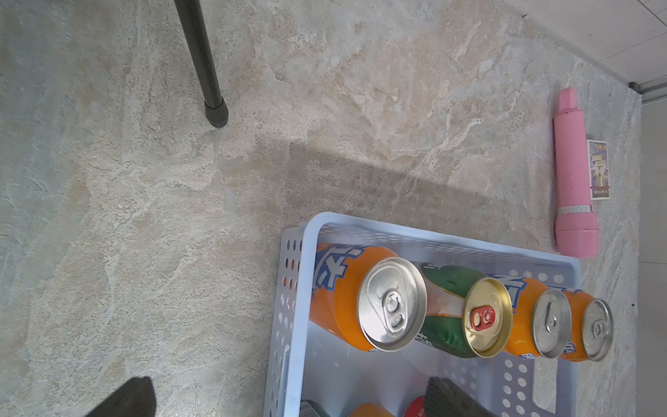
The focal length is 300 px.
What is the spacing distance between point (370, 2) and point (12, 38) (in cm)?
31.9

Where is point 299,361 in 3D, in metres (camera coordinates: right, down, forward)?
(-0.024, 0.094, 0.189)

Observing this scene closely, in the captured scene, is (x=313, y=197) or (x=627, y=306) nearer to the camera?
(x=313, y=197)

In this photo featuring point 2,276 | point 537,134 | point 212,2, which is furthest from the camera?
point 537,134

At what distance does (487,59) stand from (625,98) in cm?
39.1

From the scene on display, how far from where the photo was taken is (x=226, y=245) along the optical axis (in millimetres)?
242

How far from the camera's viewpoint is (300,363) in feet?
0.622

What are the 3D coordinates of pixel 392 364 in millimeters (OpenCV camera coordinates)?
(60, 159, 325)

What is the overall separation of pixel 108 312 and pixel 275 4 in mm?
288

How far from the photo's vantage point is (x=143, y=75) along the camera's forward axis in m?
0.217

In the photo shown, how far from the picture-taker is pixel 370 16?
33.8cm

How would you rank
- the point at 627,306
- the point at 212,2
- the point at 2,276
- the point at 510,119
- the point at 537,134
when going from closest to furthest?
1. the point at 2,276
2. the point at 212,2
3. the point at 510,119
4. the point at 537,134
5. the point at 627,306

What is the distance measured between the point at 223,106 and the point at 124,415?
204 millimetres

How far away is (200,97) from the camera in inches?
9.39

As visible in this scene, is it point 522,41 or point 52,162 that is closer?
point 52,162

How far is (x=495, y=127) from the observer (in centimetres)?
44.1

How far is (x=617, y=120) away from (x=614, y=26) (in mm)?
163

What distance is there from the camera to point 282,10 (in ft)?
0.929

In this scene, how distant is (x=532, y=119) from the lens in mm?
487

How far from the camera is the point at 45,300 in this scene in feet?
0.572

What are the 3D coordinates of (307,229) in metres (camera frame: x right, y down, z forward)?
(-0.020, 0.014, 0.196)

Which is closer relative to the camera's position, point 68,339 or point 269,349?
point 68,339

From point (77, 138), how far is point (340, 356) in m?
0.284
